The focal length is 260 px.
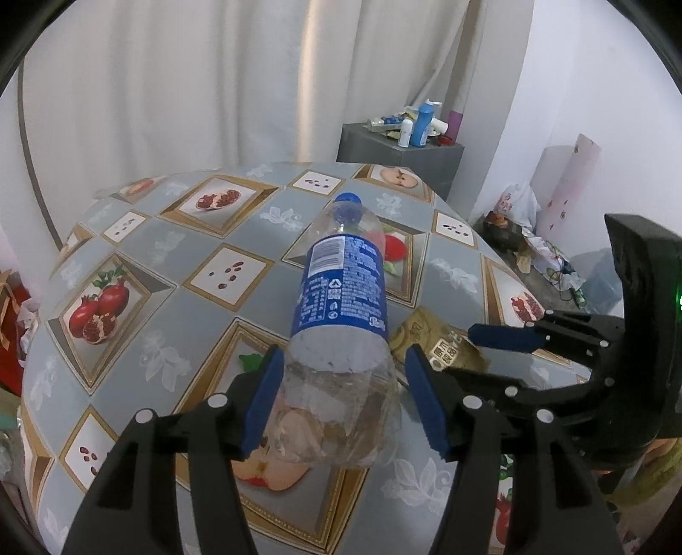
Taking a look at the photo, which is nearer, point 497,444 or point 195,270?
point 497,444

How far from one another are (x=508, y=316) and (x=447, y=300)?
0.074 metres

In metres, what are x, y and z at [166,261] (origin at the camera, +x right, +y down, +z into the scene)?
(-0.174, -0.024, 0.220)

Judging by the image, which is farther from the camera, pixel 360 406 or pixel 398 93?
pixel 398 93

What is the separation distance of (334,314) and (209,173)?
0.361 metres

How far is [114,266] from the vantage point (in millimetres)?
205

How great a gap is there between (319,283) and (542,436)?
0.123 m

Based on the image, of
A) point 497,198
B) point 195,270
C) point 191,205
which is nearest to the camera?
point 195,270

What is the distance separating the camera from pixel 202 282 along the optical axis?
210mm

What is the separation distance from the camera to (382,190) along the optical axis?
36.2 cm

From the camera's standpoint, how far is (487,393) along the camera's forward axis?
0.407 feet

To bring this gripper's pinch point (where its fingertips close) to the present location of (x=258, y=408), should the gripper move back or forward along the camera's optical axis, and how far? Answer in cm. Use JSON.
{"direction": "back", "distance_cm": 5.3}

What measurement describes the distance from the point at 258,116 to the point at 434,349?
3.214ft

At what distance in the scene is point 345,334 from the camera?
116 mm

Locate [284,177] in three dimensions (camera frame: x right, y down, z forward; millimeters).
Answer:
(-81, -159, 357)

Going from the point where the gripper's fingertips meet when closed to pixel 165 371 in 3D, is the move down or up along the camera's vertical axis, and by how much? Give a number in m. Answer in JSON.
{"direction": "down", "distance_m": 0.027}

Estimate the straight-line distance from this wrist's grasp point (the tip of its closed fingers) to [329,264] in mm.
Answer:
51

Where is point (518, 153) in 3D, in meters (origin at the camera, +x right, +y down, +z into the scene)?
(0.948, -0.701, 1.025)

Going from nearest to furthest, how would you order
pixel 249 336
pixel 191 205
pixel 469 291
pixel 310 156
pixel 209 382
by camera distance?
1. pixel 209 382
2. pixel 249 336
3. pixel 469 291
4. pixel 191 205
5. pixel 310 156

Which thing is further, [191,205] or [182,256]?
[191,205]

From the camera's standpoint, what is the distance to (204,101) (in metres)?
0.670

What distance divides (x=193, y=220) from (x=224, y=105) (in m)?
0.767

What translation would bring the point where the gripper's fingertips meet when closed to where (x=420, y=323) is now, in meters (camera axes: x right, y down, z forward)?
(0.056, -0.008, 0.046)

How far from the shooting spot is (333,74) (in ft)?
2.401

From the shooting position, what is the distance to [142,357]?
152 mm

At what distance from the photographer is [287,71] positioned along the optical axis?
0.686m

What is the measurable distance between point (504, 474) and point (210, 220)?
1.217 feet
